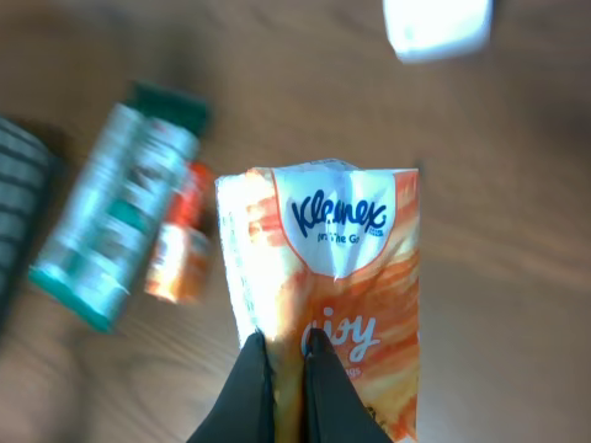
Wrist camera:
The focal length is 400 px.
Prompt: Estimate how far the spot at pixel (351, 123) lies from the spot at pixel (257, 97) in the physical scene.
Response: Around 12.0cm.

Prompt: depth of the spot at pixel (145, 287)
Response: Around 46.5cm.

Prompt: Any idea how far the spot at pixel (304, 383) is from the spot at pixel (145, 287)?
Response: Around 43.4cm.

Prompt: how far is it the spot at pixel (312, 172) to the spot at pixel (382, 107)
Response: Around 35.4cm.

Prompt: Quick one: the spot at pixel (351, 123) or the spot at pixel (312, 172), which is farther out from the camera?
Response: The spot at pixel (351, 123).

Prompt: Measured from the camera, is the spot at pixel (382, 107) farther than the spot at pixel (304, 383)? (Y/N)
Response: Y.

